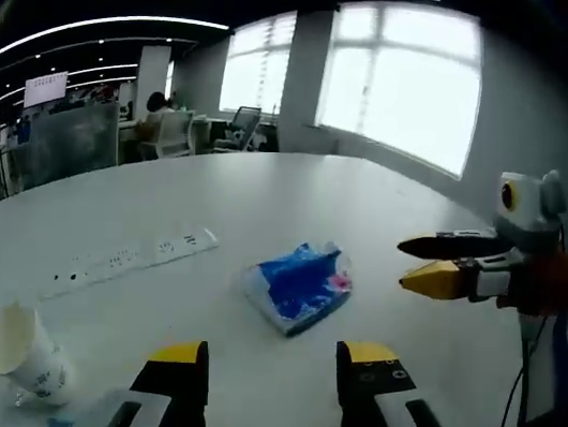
how far is the surface at [225, 131] from the surface at [349, 46] in real life
A. 4.42 m
B. 2.76 m
C. 7.08 m
D. 1.72 m
D
Tell me how far into the scene the surface at [225, 131] sits, measured from the camera.
A. 3.63 m
B. 1.21 m
C. 2.52 m
D. 1.75 m
C
Need depth of the surface at [205, 92] from the camera.
A. 38.15 m
B. 3.78 m
C. 17.66 m
D. 8.18 m
B
Need to know the nearer one: the surface at [136, 103] or the surface at [355, 102].
A. the surface at [355, 102]
B. the surface at [136, 103]
A
Work out how far the surface at [441, 277] is from the camera's viewpoint.
A. 0.30 m
B. 0.14 m
B
What is the Euclidean distance between the surface at [355, 102] and the surface at [136, 103]?
A. 6.92 m
B. 11.46 m
C. 4.18 m
D. 18.98 m
C
I need to know: is the surface at [162, 73] over 7 m from the camera?
A. Yes
B. No
B
How far back from the lens is the surface at [349, 46]?
A. 1.26 m
B. 1.85 m
C. 2.72 m
D. 0.86 m
B
